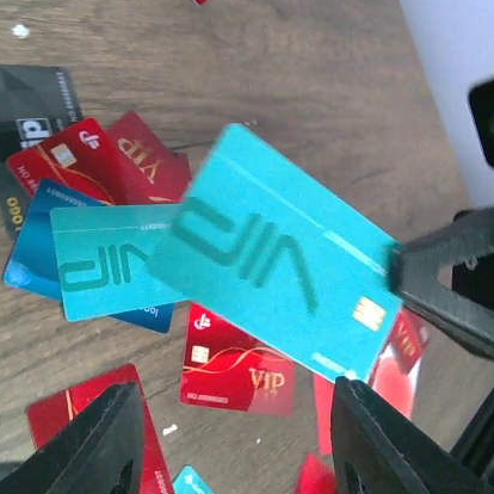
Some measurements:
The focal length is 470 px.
Horizontal position check: is the small red VIP card at 232,371 right or left of the dark blue card at 32,265 in the image? Answer: right
Between the teal card at 263,246 and the black VIP card at 22,104, which sits farther from the robot's fingertips? Answer: black VIP card
Direction in the image for moving the teal card at 263,246 to the small red VIP card at 232,371? Answer up or down. Answer: down
How does the small red VIP card at 232,371 compare with the teal card at 263,246 in distance from the camera? Answer closer or farther. Answer: farther
is the small red VIP card at 232,371 down or up from the dark blue card at 32,265 in the frame Answer: down
Would the gripper fingertips undershoot the dark blue card at 32,265 given a forward move of 20 cm? Yes or no? Answer: no
